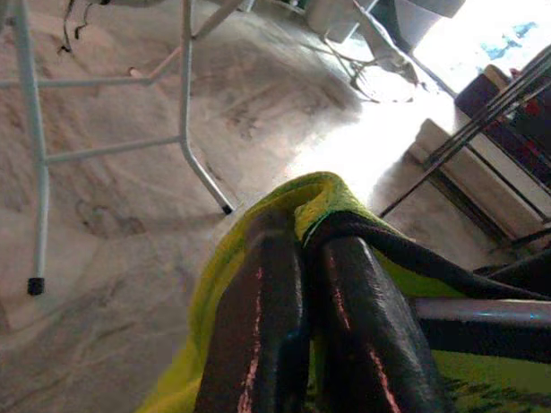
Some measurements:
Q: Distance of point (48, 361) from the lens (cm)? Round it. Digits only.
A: 65
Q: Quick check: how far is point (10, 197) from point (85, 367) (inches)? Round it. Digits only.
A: 16
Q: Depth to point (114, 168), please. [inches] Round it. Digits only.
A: 38
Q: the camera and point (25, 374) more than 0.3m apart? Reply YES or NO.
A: YES
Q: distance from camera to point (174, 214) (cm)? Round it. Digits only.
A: 97
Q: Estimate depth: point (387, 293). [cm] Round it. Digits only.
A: 6
